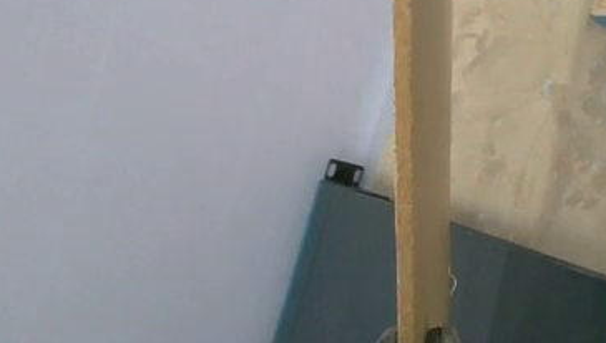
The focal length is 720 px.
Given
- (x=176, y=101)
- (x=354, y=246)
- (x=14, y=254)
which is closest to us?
(x=14, y=254)

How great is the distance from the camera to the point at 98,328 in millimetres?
546

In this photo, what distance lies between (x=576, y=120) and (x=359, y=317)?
0.749 ft

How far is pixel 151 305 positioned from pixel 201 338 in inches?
2.19

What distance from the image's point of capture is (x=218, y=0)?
541 mm

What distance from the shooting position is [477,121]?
22.30 inches

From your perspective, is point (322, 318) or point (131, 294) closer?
point (131, 294)

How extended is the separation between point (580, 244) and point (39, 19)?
378 mm

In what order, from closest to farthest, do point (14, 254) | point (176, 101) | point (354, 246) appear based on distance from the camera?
1. point (14, 254)
2. point (176, 101)
3. point (354, 246)

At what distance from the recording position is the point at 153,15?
0.516 meters

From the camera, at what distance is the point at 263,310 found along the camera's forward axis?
2.055 feet

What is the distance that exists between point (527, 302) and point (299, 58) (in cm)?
26.8

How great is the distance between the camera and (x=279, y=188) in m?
0.609

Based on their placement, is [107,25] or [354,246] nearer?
[107,25]

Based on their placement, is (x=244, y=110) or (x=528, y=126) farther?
(x=244, y=110)

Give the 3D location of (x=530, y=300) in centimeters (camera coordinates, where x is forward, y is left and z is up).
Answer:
(45.6, -15.1, -8.6)

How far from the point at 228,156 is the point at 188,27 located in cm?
10.1

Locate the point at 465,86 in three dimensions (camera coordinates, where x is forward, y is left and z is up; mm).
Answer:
(582, -135, 70)

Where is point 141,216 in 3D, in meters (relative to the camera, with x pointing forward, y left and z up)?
(0.545, 0.111, -0.033)

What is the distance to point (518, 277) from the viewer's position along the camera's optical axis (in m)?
0.465

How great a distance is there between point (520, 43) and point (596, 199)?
146 millimetres

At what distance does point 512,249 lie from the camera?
18.64 inches

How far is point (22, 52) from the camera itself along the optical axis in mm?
476
